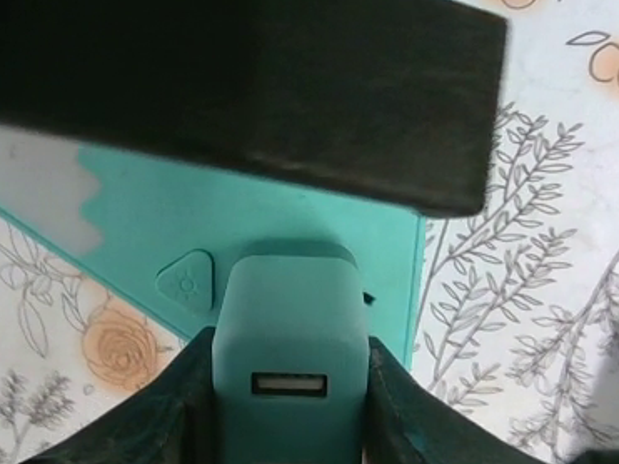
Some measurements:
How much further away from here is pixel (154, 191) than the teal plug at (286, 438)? 0.03 m
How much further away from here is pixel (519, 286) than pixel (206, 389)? 0.07 m
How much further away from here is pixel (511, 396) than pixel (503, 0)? 0.03 m
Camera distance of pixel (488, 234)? 0.18 m
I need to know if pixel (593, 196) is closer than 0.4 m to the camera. yes
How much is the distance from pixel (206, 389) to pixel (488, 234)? 0.10 m
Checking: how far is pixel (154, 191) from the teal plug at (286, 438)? 0.06 m
